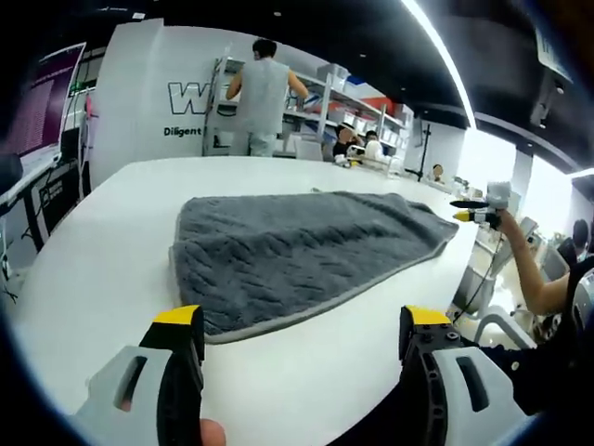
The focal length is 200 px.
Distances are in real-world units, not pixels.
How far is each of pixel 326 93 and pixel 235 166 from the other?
2372 millimetres

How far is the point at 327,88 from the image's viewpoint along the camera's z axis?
2.33 meters

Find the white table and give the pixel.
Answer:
(94, 260)

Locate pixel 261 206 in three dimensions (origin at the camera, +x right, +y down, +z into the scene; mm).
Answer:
(-72, -31, 354)

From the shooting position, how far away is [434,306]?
0.584ft

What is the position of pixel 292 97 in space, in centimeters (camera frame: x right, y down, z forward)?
(-13.0, -207.1, 274.7)

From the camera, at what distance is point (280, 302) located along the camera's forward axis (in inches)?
6.42

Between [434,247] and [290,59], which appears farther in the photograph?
[290,59]

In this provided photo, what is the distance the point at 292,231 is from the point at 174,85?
278.2 cm

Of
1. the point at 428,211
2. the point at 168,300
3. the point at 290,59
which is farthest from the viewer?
the point at 290,59

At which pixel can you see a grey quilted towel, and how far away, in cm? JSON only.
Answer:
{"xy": [298, 250], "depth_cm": 24.3}

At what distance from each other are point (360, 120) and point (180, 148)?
294.9cm

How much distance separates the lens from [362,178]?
3.260ft

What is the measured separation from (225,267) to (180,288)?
2.09 inches

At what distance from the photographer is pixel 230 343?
0.12 metres

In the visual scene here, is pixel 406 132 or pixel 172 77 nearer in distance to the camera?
pixel 172 77

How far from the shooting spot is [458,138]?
4.02 m

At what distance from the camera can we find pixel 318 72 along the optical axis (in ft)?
8.38

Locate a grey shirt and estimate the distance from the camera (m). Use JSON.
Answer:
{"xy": [263, 93], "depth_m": 1.545}

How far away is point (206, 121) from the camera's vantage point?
215.3 cm
